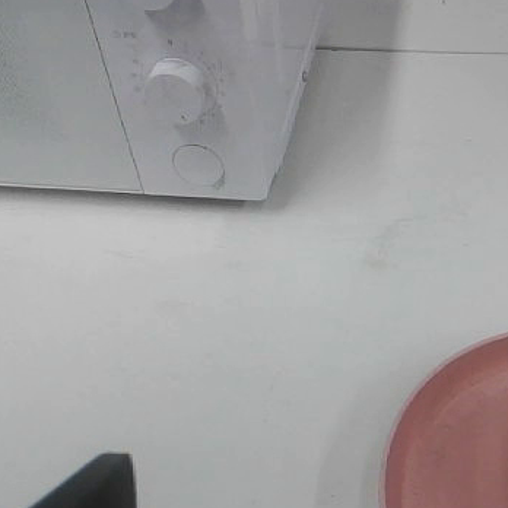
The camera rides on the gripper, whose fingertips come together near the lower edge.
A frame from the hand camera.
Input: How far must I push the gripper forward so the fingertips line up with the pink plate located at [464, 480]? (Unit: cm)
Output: 22.0 centimeters.
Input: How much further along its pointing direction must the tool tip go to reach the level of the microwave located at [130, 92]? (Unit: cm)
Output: 39.5 centimeters.
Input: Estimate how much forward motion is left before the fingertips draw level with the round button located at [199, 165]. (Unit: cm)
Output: 41.6 centimeters.
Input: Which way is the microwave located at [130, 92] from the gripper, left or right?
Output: Left.
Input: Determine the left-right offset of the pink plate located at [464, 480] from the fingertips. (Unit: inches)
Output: 2.7 inches to the right.
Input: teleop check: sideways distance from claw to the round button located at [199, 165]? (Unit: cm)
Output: 9.3 centimeters to the left.
